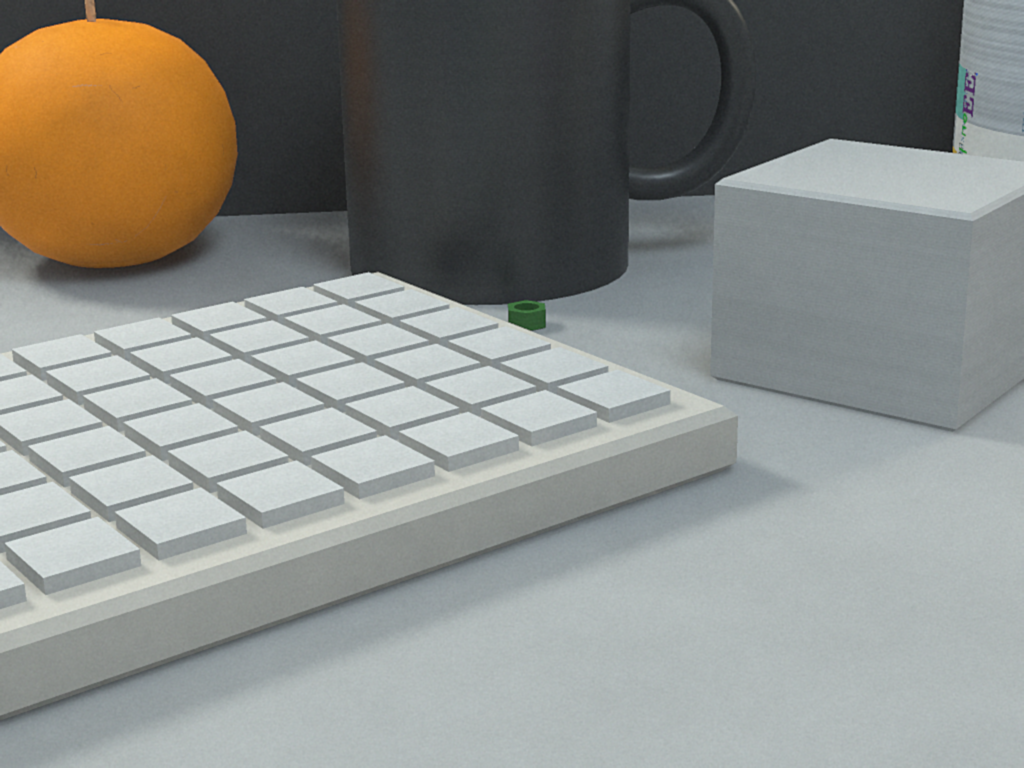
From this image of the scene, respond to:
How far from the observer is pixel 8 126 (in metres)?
0.44

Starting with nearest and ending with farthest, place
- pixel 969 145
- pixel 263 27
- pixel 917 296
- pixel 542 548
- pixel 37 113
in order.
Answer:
pixel 542 548 < pixel 917 296 < pixel 37 113 < pixel 969 145 < pixel 263 27

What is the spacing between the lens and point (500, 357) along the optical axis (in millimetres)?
345

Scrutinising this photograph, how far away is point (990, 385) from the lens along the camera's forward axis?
1.167ft

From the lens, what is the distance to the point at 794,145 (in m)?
0.55

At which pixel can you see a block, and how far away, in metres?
(872, 280), 0.346 metres

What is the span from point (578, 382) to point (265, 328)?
0.08 meters

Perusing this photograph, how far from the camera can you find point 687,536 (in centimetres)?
30.0

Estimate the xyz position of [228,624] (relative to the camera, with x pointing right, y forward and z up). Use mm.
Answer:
(-46, 262, -39)

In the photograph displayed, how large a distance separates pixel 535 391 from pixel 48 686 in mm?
119

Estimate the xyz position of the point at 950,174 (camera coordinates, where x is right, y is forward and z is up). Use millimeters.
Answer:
(97, 363, 47)

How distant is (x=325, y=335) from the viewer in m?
0.36

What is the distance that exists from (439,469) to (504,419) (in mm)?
21

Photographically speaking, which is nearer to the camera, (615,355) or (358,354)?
(358,354)

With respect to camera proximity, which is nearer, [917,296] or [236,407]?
[236,407]

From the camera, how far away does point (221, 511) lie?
27.3 cm

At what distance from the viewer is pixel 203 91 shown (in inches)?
18.05

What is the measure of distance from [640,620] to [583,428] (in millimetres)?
53
